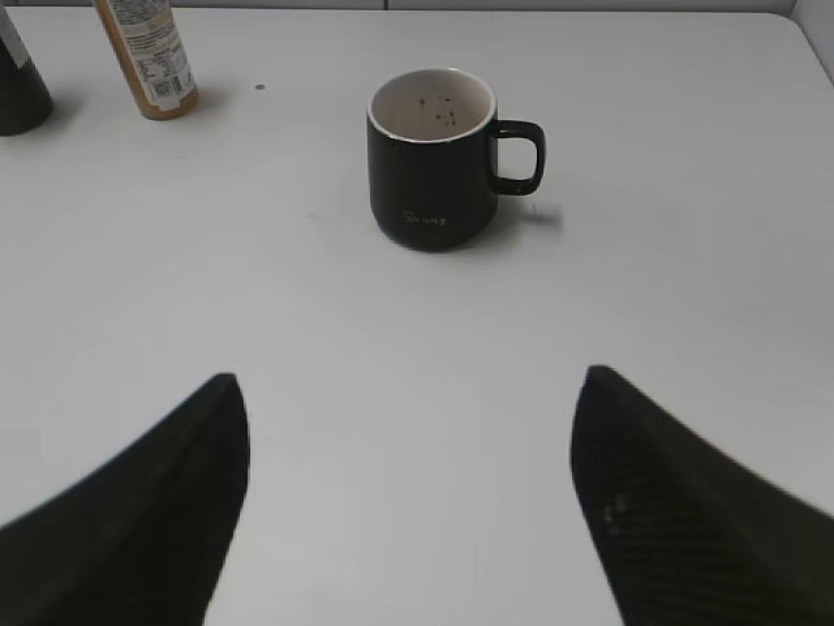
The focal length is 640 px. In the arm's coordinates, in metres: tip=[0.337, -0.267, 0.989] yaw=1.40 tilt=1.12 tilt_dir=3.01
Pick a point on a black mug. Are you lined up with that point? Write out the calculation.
Black mug: pixel (435, 129)
Going straight down, the gripper lands: below the image
Gap right in the image ~ 0.008 m
Gap up in the image ~ 0.317 m
Image right, in the arm's axes = (cos(yaw), sin(yaw)) = (cos(1.40), sin(1.40)) = (0.170, 0.985)
Image up, in the arm's axes = (-sin(yaw), cos(yaw)) = (-0.985, 0.170)
Move = gap right * image right + gap up * image up = 0.008 * (0.170, 0.985) + 0.317 * (-0.985, 0.170) = (-0.311, 0.062) m
Target = tip + move = (0.337, -0.267) + (-0.311, 0.062) = (0.026, -0.205) m
Length of the move = sqrt((-0.311)**2 + 0.062**2) = 0.317 m
Lined up (within 0.02 m)? 0.317 >= 0.02, so no
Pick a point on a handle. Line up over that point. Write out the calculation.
Handle: pixel (502, 129)
Going straight down, the gripper lands: below the image
Gap right in the image ~ 0.049 m
Gap up in the image ~ 0.267 m
Image right, in the arm's axes = (cos(yaw), sin(yaw)) = (cos(1.40), sin(1.40)) = (0.170, 0.985)
Image up, in the arm's axes = (-sin(yaw), cos(yaw)) = (-0.985, 0.170)
Move = gap right * image right + gap up * image up = 0.049 * (0.170, 0.985) + 0.267 * (-0.985, 0.170) = (-0.255, 0.094) m
Target = tip + move = (0.337, -0.267) + (-0.255, 0.094) = (0.082, -0.173) m
Length of the move = sqrt((-0.255)**2 + 0.094**2) = 0.272 m
Lined up to begin with (within 0.02 m)? 0.272 >= 0.02, so no
